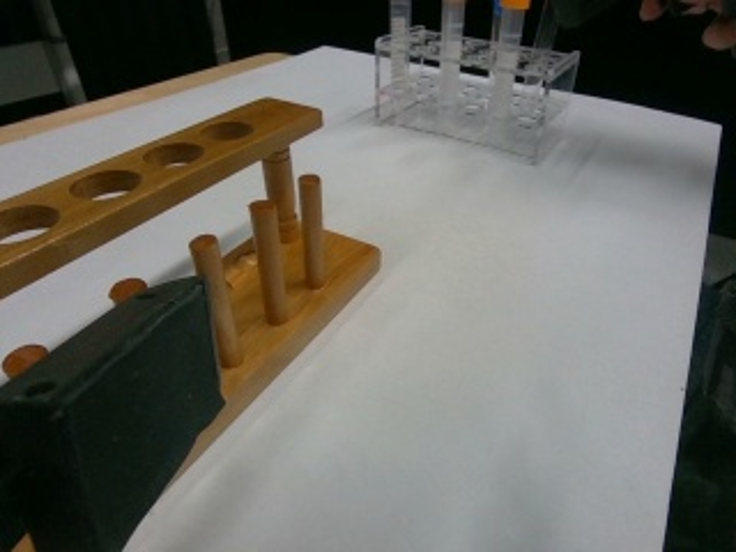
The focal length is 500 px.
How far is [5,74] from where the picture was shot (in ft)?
5.205

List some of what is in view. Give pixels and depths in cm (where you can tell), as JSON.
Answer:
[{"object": "clear rack", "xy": [468, 97]}, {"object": "wooden rack", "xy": [157, 173], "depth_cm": 18.8}]

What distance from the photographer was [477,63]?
1.266 ft

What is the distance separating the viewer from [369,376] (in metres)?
0.221

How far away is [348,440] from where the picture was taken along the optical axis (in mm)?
195

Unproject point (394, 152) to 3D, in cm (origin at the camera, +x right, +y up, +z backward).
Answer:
(2.2, 10.2, -41.3)

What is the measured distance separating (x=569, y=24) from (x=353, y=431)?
12.20 inches

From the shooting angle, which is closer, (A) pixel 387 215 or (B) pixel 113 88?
(A) pixel 387 215

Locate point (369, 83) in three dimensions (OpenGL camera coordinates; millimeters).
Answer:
(2, 215, -562)

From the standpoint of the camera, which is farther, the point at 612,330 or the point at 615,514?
the point at 612,330

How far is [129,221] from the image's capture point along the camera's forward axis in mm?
172

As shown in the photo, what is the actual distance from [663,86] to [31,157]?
1114 mm

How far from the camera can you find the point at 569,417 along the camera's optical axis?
0.200m

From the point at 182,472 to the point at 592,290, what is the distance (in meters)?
0.216

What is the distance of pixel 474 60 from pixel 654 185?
0.560 feet

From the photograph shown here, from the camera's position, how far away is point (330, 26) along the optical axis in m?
1.375

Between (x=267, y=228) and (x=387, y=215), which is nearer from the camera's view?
(x=267, y=228)

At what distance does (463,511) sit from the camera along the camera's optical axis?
17.0 cm
